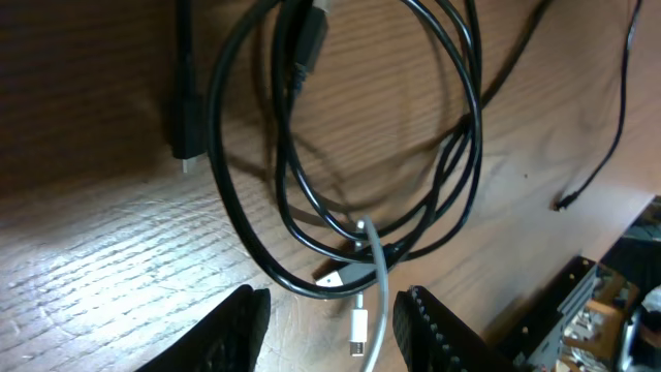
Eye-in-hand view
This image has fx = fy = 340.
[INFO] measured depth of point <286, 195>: 15.2 cm
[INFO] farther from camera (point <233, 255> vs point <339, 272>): point <339, 272>
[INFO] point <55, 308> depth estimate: 11.1 cm
